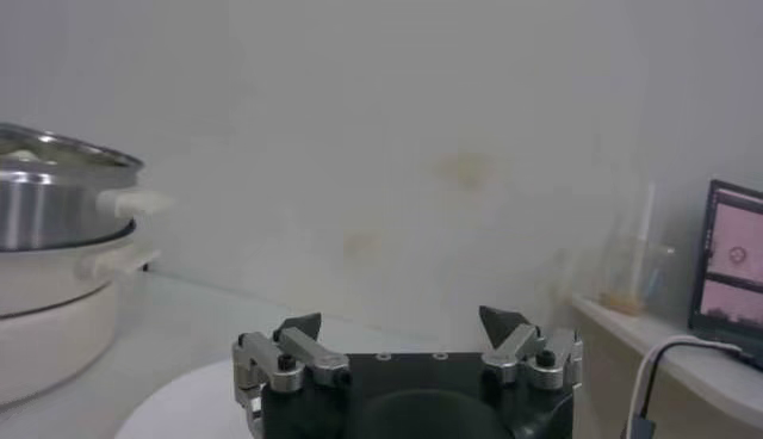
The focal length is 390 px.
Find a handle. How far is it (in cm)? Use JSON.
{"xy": [125, 203], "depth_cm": 36.7}
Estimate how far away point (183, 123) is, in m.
0.692
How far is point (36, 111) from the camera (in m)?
0.683
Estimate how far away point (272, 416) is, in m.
0.133
